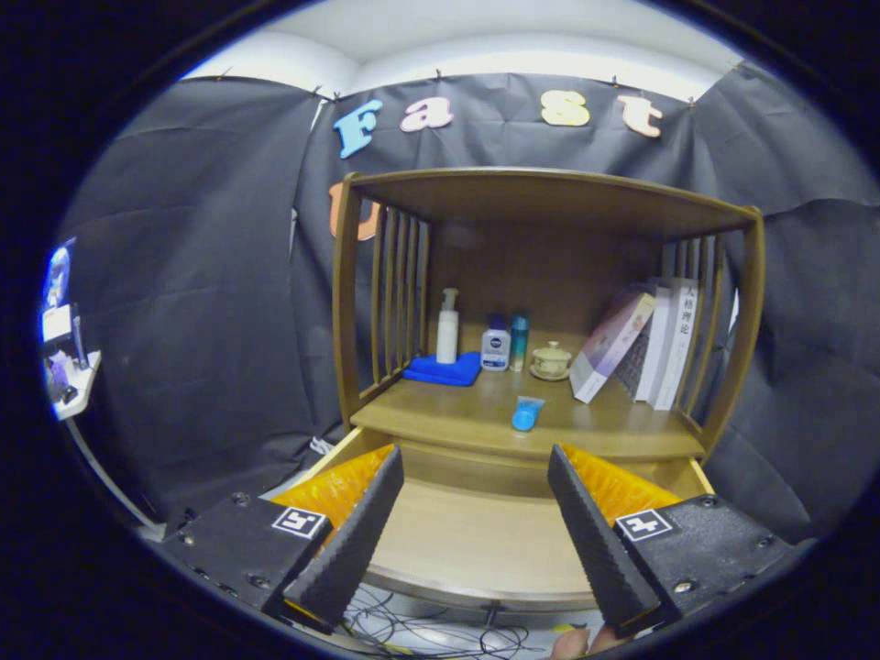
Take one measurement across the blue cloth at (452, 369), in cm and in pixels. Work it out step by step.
Actual size ≈ 14.6 cm
Edge pixels: (407, 369), (479, 369)
Size in the image = 479 − 407 = 72 px
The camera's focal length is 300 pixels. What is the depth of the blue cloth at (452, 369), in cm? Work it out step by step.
Depth = focal length × actual size / size in the image = 300 × 14.6 / 72 = 60.8 cm
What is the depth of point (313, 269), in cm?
104.7
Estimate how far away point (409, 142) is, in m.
0.918
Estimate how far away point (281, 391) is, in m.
1.018
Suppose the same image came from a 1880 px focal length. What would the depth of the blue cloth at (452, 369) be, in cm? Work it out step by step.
Depth = focal length × actual size / size in the image = 1880 × 14.6 / 72 = 381.2 cm
